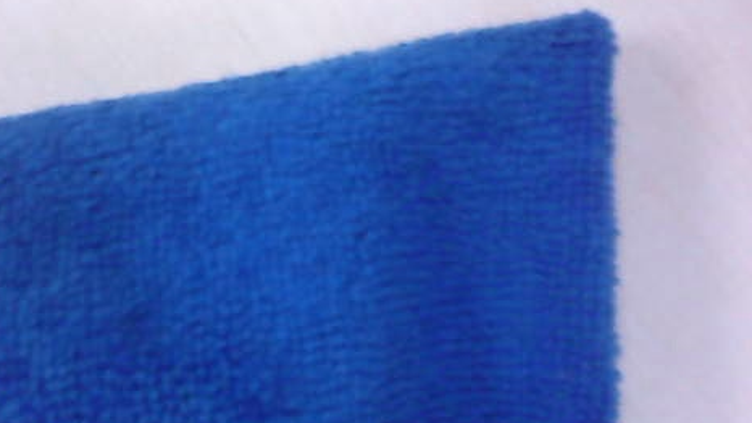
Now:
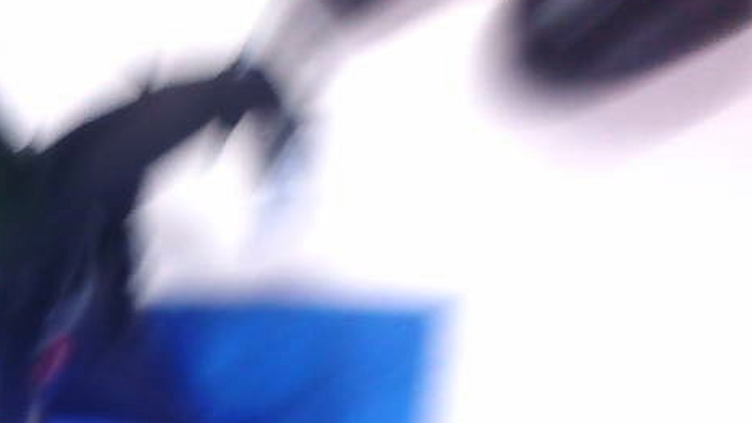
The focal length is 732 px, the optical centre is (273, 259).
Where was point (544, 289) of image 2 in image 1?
out of view
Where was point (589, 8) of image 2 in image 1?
out of view
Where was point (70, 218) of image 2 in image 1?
out of view
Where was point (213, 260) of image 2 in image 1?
[146, 38]
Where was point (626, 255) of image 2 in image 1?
out of view
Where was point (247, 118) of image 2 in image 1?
out of view
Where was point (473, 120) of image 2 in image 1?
out of view
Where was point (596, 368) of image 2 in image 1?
out of view
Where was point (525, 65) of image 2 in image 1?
out of view
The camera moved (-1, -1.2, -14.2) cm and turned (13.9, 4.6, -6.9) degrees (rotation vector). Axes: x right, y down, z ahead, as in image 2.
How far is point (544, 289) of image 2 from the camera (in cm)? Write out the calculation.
Same point in image 1: out of view, so can't triangulate
Depth ≈ 27.4 cm
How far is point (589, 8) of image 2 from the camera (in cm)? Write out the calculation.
Same point in image 1: out of view, so can't triangulate
Depth ≈ 25.4 cm
